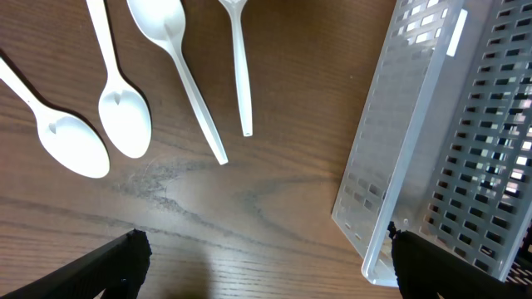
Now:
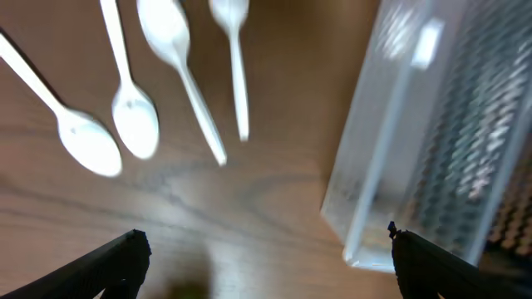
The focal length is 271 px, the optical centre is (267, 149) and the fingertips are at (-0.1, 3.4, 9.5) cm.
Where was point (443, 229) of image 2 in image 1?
[469, 237]
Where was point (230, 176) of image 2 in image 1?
[231, 177]
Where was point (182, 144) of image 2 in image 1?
[177, 143]
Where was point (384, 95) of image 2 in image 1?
[410, 88]
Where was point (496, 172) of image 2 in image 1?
out of view
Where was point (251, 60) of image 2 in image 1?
[254, 50]
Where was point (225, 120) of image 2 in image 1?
[223, 118]
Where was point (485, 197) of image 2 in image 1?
[519, 203]
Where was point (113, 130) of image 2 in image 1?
[99, 128]
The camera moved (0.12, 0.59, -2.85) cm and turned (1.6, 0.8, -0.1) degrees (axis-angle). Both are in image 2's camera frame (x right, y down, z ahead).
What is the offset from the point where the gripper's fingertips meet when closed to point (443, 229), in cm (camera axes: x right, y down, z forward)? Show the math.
Same point in image 1: (469, 237)
Lens distortion: small
Corrected for the turn = (469, 237) rotated by (-1.6, -0.8, 0.1) degrees = (465, 245)
Shift in x = 465 − 443 = 22 px
Pixels from centre = 465 − 267 = 198 px
Depth = (focal length × move right − pixels from centre × move ahead) ÷ shift = (271 × 0.12 − 198 × (-2.85)) ÷ 22 = (32.52 − (-564.3)) ÷ 22 = 596.82 ÷ 22 = 27.1 cm
Right of the camera ≈ 17.8 cm
Down from the camera ≈ 8.1 cm
Offset = (right, down, depth) − fingertips = (17.8, 8.1, 27.1) − (-0.1, 3.4, 9.5) = (17.9, 4.7, 17.6) cm
Between the fingers? no
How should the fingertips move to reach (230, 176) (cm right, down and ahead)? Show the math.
Same point in image 1: (231, 177)
Lens distortion: small
Corrected for the turn = (231, 177) rotated by (-1.6, -0.8, 0.1) degrees = (227, 185)
Shift in y = 185 − 176 = 9 px, too small to triangulate
Depth by eye ≈ 28.0 cm
Right of the camera = (x − centre x) × depth ÷ focal length = (230 − 267) × 28.0 ÷ 271 = -3.8 cm
Down from the camera = (y − centre y) × depth ÷ focal length = (176 − 149) × 28.0 ÷ 271 = 2.8 cm
Offset = (right, down, depth) − fingertips = (-3.8, 2.8, 28.0) − (-0.1, 3.4, 9.5) = (-3.7, -0.6, 18.5) cm
Between the fingers? no
